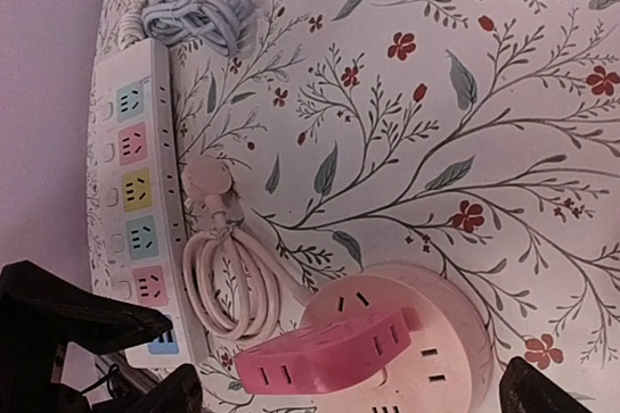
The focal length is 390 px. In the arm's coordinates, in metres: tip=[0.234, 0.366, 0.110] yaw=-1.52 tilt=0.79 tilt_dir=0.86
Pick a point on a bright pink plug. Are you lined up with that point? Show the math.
Bright pink plug: pixel (335, 356)
Where the gripper would land if it went straight down: (451, 323)
Gap right in the image ≈ -0.021 m
Gap up in the image ≈ -0.001 m
Image right, in the arm's axes = (cos(yaw), sin(yaw)) = (cos(-1.52), sin(-1.52)) = (0.051, -0.999)
Image up, in the arm's axes = (-sin(yaw), cos(yaw)) = (0.999, 0.051)
Move = gap right * image right + gap up * image up = -0.021 * (0.051, -0.999) + (-0.001) * (0.999, 0.051) = (-0.002, 0.021) m
Target = tip + move = (0.234, 0.366) + (-0.002, 0.021) = (0.232, 0.387) m
Length of the move = sqrt((-0.002)^2 + 0.021^2) = 0.021 m
Lined up (within 0.02 m)? 0.021 >= 0.02, so no
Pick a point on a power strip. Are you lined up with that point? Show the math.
Power strip: pixel (143, 220)
Where the gripper would land if it went straight down: (451, 323)
Gap right in the image ≈ -0.258 m
Gap up in the image ≈ 0.045 m
Image right, in the arm's axes = (cos(yaw), sin(yaw)) = (cos(-1.52), sin(-1.52)) = (0.051, -0.999)
Image up, in the arm's axes = (-sin(yaw), cos(yaw)) = (0.999, 0.051)
Move = gap right * image right + gap up * image up = -0.258 * (0.051, -0.999) + 0.045 * (0.999, 0.051) = (0.032, 0.260) m
Target = tip + move = (0.234, 0.366) + (0.032, 0.260) = (0.266, 0.626) m
Length of the move = sqrt(0.032^2 + 0.260^2) = 0.262 m
Lined up (within 0.02 m)? 0.262 >= 0.02, so no
